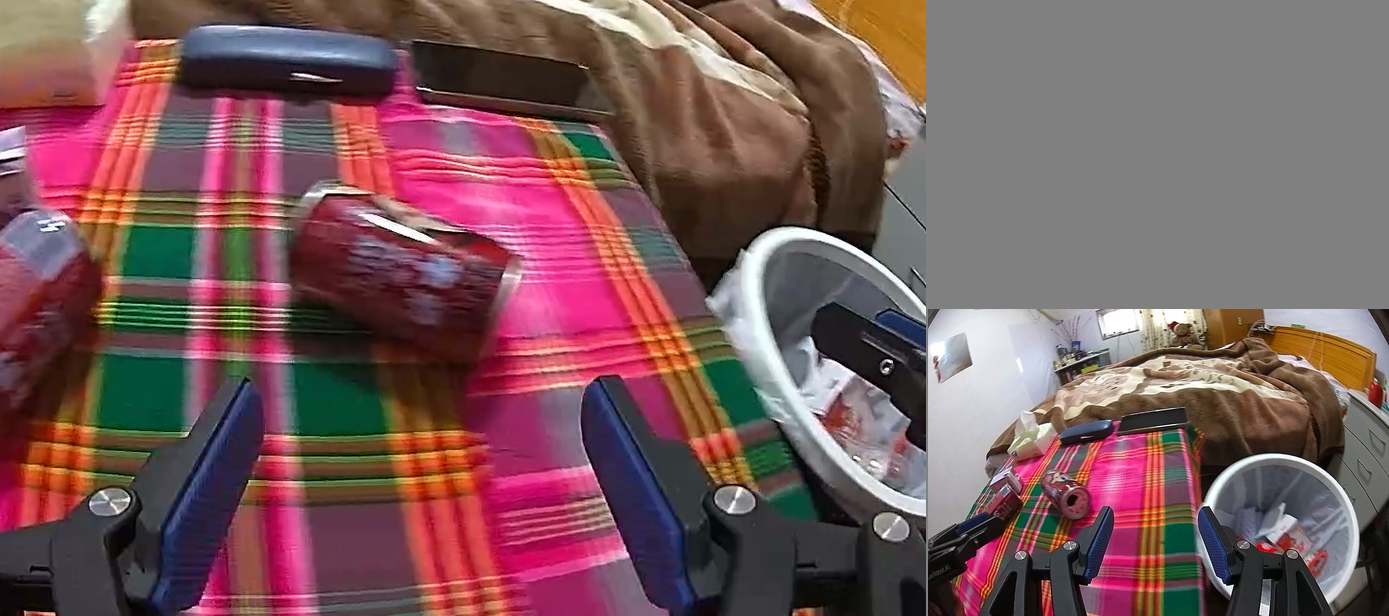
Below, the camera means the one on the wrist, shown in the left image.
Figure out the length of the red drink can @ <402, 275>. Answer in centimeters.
Maybe 8.3 cm.
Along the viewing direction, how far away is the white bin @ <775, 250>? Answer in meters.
Estimated at 0.352 m.
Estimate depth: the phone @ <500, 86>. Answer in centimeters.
It's about 40.8 cm away.
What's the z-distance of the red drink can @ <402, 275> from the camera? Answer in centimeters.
I'd estimate 20.9 cm.
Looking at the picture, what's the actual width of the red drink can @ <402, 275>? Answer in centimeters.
I'd put it at 5.0 cm.
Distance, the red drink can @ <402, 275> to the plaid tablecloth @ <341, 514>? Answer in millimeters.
About 88 mm apart.
